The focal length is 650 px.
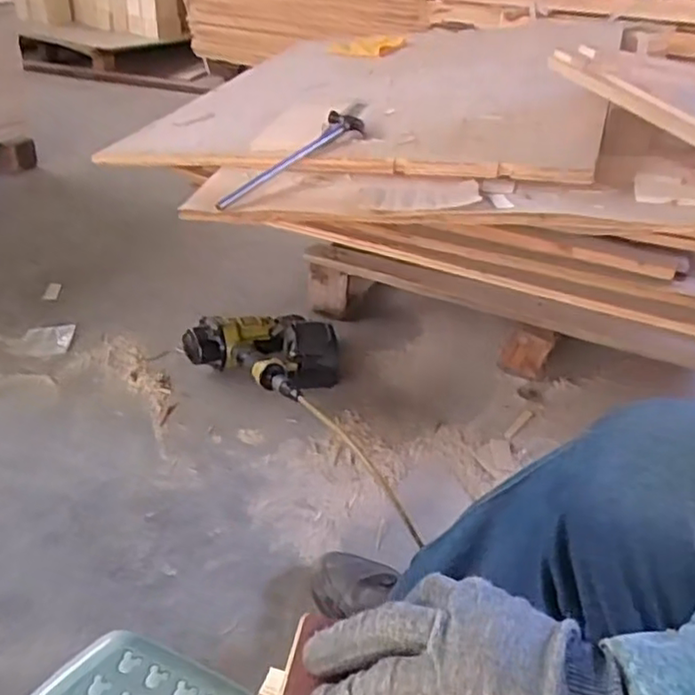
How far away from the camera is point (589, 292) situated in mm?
1163

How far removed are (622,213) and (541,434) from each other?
0.403 meters

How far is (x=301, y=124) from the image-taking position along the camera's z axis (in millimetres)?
1249

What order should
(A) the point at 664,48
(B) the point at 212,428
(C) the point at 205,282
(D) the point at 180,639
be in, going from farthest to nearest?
(A) the point at 664,48
(C) the point at 205,282
(B) the point at 212,428
(D) the point at 180,639

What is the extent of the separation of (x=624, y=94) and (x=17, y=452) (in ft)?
3.715

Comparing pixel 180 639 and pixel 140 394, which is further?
pixel 140 394

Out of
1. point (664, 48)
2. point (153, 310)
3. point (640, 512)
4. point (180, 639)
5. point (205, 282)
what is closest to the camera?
point (640, 512)

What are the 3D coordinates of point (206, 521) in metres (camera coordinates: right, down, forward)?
(-0.210, 0.259, 0.966)

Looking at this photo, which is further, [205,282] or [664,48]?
[664,48]

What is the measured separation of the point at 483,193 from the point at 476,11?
1.327m

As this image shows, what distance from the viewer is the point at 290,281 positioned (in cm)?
150.4

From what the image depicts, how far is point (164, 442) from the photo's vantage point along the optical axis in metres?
1.102

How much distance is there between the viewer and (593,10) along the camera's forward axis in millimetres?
1934

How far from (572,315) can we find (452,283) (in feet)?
0.777

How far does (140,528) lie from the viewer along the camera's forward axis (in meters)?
0.949

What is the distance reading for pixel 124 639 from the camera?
0.482 meters

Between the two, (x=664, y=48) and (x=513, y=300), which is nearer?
(x=513, y=300)

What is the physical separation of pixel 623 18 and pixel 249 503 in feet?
5.900

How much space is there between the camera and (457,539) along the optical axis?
1.970 ft

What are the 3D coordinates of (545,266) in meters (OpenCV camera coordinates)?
(0.336, -0.138, 1.102)

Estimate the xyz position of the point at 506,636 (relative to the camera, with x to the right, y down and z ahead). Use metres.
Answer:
(0.071, 0.130, 0.292)

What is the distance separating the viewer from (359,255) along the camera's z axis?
1.373 meters

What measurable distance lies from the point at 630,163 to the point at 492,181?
0.900ft
